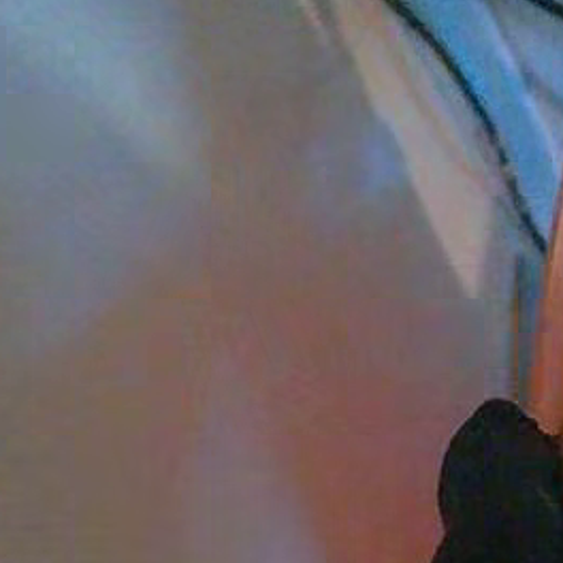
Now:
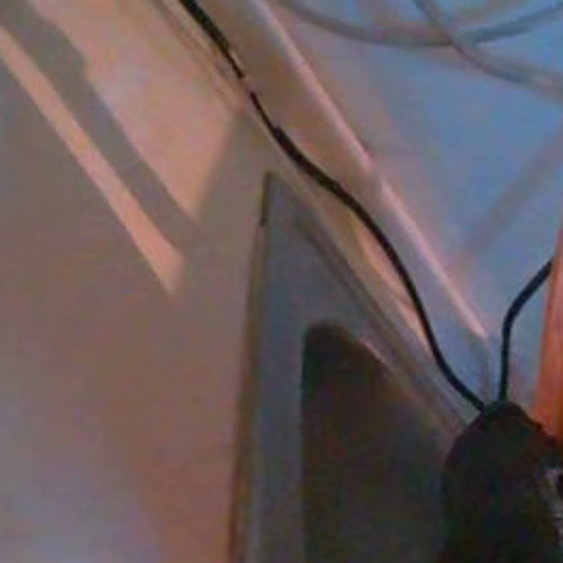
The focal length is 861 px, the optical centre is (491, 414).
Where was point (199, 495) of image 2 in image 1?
out of view
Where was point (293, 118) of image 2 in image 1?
[540, 203]
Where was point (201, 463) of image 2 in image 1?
hidden
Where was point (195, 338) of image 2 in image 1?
[462, 420]
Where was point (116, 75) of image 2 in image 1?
[416, 166]
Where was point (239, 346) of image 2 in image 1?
hidden
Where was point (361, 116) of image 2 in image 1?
out of view
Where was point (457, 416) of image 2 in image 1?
out of view
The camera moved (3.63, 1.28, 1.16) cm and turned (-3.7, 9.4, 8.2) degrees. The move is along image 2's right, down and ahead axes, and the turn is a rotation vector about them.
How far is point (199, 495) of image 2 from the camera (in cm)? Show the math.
In image 1: out of view, so can't triangulate
Depth ≈ 22.6 cm
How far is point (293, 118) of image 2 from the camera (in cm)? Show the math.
In image 1: (540, 203)
Lens distortion: small
Without the rotation = (540, 203) rotated by (3.7, -9.4, -8.2) degrees = (363, 147)
Shift in x = 363 - 293 = 70 px
Pixels from centre = 363 - 491 = -128 px
Depth = (focal length × move right - pixels from centre × move ahead) / shift = (861 × 3.63 - (-128) × 1.16) / 70 = (3125.43 - (-148.48)) / 70 = 3273.91 / 70 = 46.8 cm
